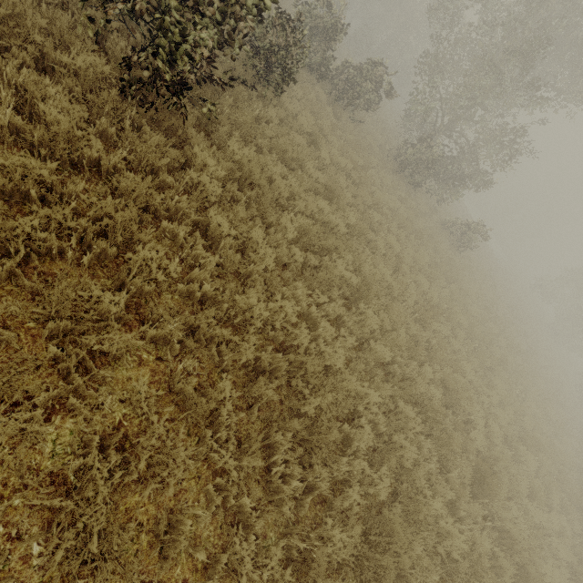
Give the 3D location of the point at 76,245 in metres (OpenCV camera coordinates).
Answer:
(-2.63, -0.56, 3.57)

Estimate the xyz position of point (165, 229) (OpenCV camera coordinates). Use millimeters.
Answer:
(-1916, -947, 4426)

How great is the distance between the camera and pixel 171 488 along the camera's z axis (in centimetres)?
259

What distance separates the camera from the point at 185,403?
349 centimetres

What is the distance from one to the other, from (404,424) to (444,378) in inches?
131

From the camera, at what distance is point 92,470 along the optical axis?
2.40 m

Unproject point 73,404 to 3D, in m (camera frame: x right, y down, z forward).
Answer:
(-2.09, 1.09, 2.79)

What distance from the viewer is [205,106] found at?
6.70 metres

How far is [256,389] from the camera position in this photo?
3906 mm

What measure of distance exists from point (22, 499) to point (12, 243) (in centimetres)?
229

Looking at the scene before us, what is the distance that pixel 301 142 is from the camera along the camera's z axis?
355 inches

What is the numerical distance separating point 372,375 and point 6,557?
578 centimetres

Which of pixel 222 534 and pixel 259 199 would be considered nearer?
pixel 222 534

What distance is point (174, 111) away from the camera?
18.6ft

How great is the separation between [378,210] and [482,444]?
854 centimetres

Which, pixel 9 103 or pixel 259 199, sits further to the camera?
pixel 259 199

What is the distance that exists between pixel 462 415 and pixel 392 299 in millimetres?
3692

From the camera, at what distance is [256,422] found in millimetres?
4098

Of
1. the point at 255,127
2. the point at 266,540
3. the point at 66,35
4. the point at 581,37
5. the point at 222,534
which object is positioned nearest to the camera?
the point at 222,534

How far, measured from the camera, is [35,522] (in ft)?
7.45

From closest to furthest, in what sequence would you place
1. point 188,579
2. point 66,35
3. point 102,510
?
point 102,510 → point 188,579 → point 66,35

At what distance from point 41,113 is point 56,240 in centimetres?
166

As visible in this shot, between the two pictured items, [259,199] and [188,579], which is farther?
[259,199]
